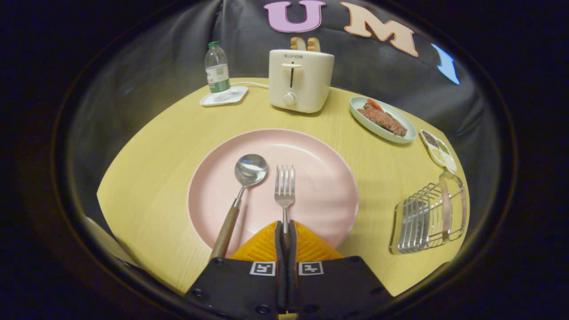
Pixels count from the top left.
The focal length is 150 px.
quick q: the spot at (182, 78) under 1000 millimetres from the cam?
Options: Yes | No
Yes

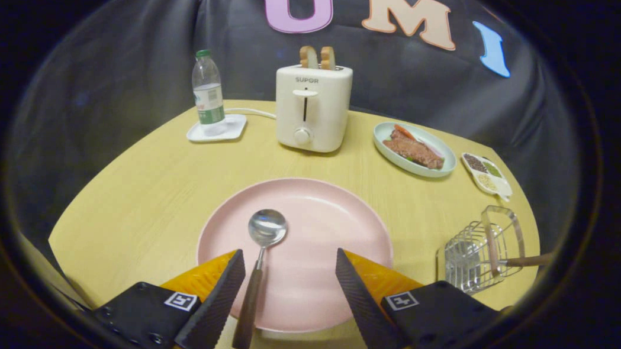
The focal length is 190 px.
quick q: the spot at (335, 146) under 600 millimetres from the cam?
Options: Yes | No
Yes

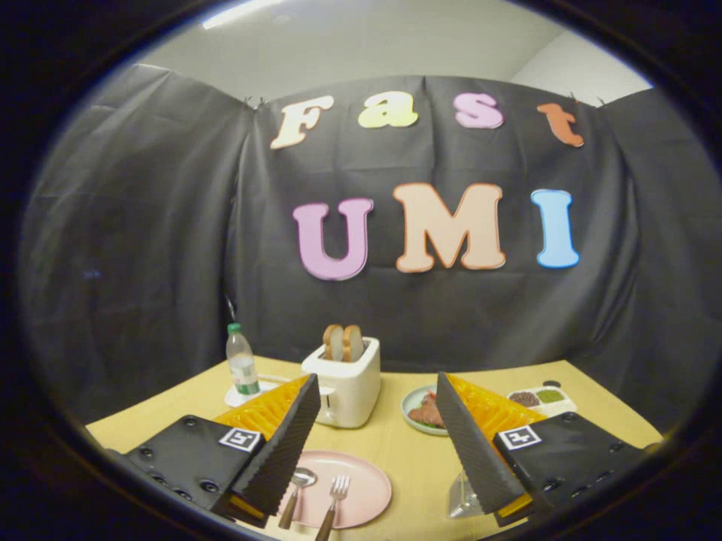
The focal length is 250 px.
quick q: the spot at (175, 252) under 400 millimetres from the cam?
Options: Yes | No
No

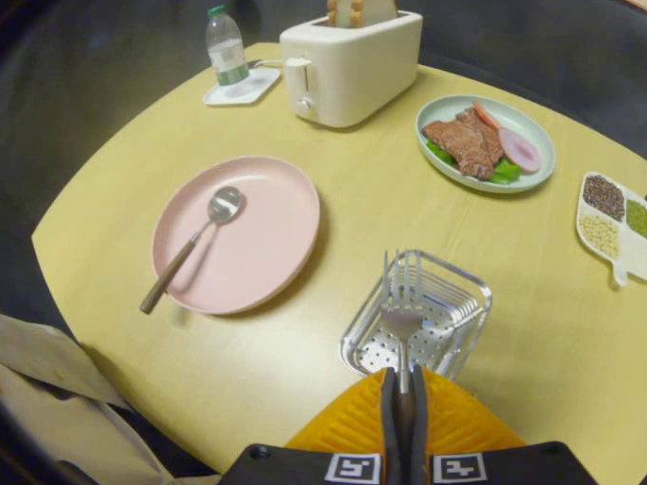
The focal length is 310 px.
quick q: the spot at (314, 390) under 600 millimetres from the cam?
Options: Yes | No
Yes

